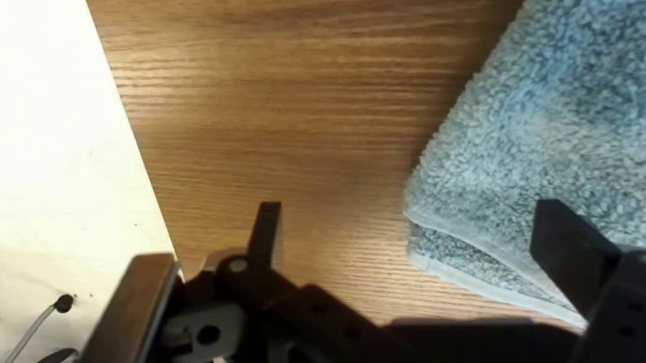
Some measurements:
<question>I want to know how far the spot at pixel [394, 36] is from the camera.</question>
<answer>17.0 cm.</answer>
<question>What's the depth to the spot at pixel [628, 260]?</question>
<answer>Maybe 10.9 cm.</answer>
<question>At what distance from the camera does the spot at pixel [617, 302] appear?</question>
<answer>I'd estimate 9.1 cm.</answer>
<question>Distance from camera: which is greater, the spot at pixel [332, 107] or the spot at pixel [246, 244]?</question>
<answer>The spot at pixel [246, 244] lies farther out.</answer>
